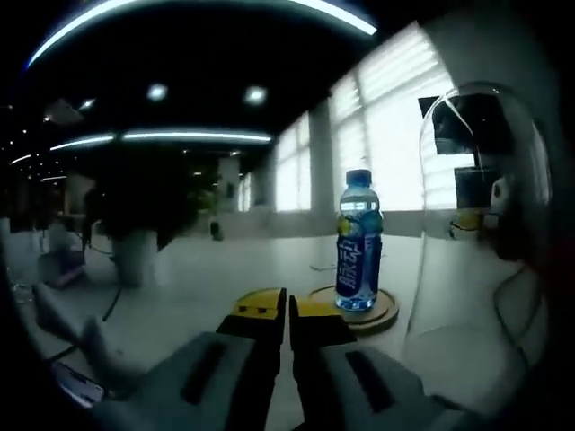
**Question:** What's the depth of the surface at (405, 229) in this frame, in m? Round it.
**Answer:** 1.52 metres

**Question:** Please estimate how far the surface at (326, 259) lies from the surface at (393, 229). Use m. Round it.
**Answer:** 1.36 metres

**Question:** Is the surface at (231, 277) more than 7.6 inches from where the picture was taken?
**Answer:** yes

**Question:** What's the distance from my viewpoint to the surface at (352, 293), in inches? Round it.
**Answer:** 10 inches

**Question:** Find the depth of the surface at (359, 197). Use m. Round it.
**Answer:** 0.25 metres

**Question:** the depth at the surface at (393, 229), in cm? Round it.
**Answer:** 167 centimetres

